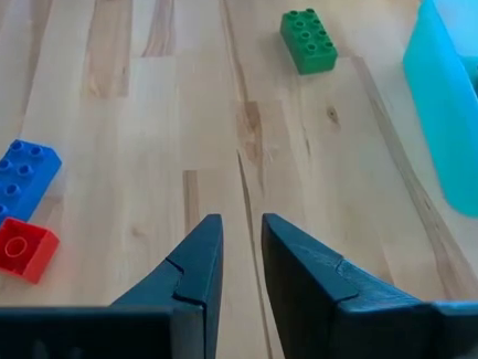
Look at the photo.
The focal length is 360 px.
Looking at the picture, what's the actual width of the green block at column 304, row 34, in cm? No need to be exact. 4 centimeters.
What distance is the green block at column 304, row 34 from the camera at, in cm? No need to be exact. 32 centimeters.
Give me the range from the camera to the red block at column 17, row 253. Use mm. 224 millimeters.
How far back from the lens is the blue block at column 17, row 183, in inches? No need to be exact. 10 inches.
